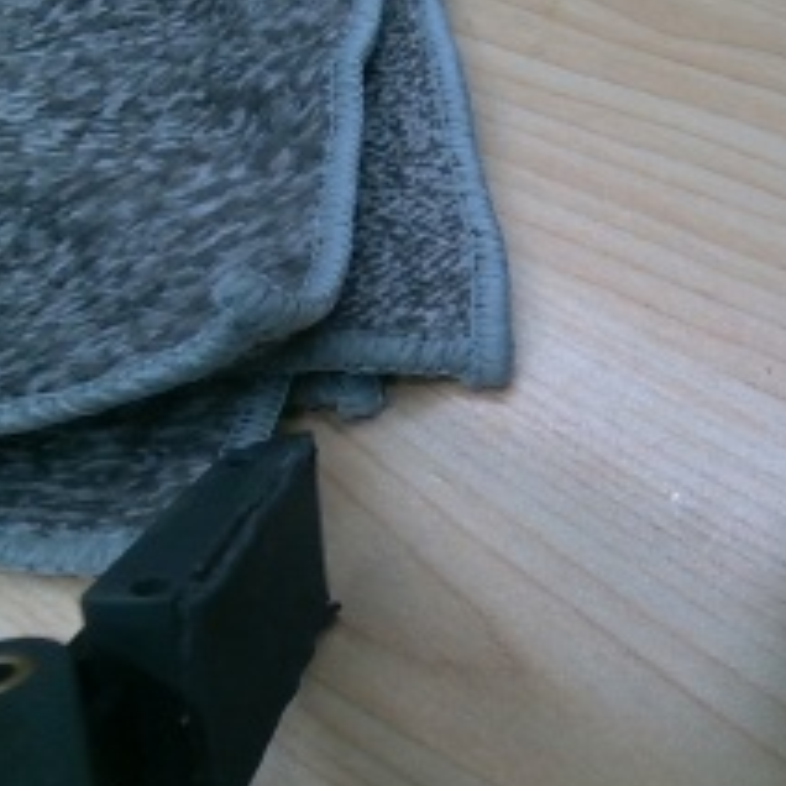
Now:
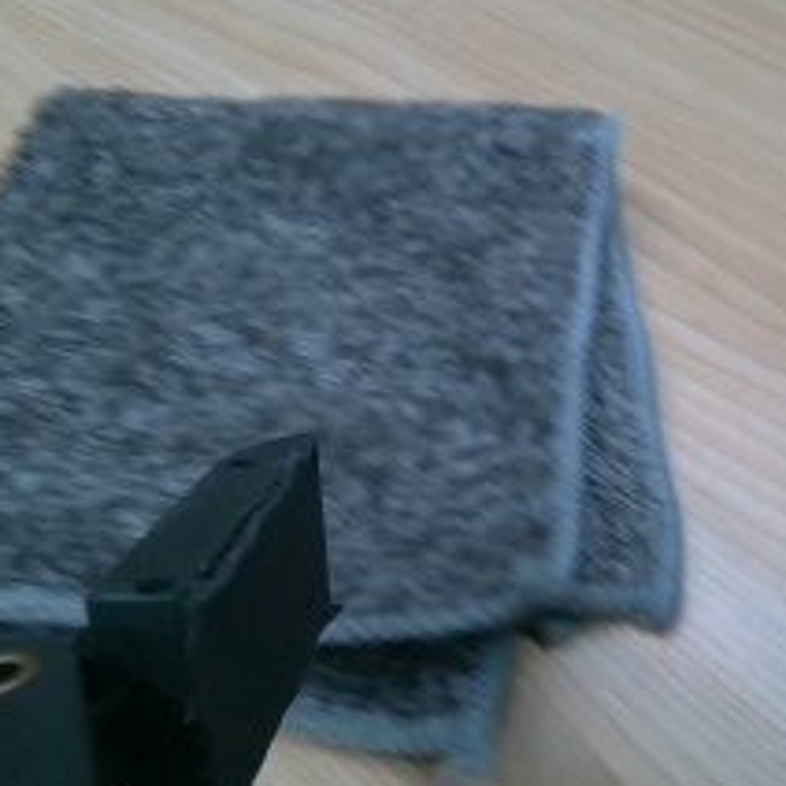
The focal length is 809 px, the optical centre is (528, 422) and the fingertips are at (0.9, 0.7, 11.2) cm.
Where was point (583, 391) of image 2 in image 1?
[366, 111]
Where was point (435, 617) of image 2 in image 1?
[133, 372]
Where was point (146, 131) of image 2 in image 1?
out of view
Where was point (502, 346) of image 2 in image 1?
[259, 73]
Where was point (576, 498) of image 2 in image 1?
[349, 226]
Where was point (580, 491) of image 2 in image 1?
[356, 219]
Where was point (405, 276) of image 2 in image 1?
[147, 22]
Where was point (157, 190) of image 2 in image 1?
out of view
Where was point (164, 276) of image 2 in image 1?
out of view
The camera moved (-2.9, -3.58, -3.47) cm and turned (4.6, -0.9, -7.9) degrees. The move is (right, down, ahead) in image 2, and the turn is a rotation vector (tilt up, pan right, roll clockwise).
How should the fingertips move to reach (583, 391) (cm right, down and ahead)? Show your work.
Match in image 1: (366, 111)
Lens distortion: small
Corrected for the turn = (366, 111) rotated by (-4.6, 0.9, 7.9) degrees = (422, 166)
Parallax in y = 166 - 391 = -225 px
Pixels from centre = 166 - 422 = -256 px
Depth = (focal length * move down - pixels from centre * move ahead) / parallax = (809 * (-3.58) - (-256) * (-3.47)) / (-225) = (-2896.22 - 888.32) / (-225) = -3784.54 / (-225) = 16.8 cm
Right of the camera = (x - centre x) * depth / focal length = (583 - 528) * 16.8 / 809 = 1.1 cm
Down from the camera = (y - centre y) * depth / focal length = (391 - 422) * 16.8 / 809 = -0.6 cm
Offset = (right, down, depth) - fingertips = (1.1, -0.6, 16.8) - (0.9, 0.7, 11.2) = (0.2, -1.3, 5.6) cm
Between the fingers? no
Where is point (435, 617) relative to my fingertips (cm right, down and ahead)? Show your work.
Match in image 1: (133, 372)
Lens distortion: small
Corrected for the turn = (133, 372) rotated by (-4.6, 0.9, 7.9) degrees = (156, 385)
Parallax in x = 156 - 435 = -279 px
Pixels from centre = 156 - 528 = -372 px
Depth = (focal length * move right - pixels from centre * move ahead) / parallax = (809 * (-2.9) - (-372) * (-3.47)) / (-279) = (-2346.1 - 1290.84) / (-279) = -3636.94 / (-279) = 13.0 cm
Right of the camera = (x - centre x) * depth / focal length = (435 - 528) * 13.0 / 809 = -1.5 cm
Down from the camera = (y - centre y) * depth / focal length = (617 - 422) * 13.0 / 809 = 3.1 cm
Offset = (right, down, depth) - fingertips = (-1.5, 3.1, 13.0) - (0.9, 0.7, 11.2) = (-2.4, 2.4, 1.8) cm
Between the fingers? no
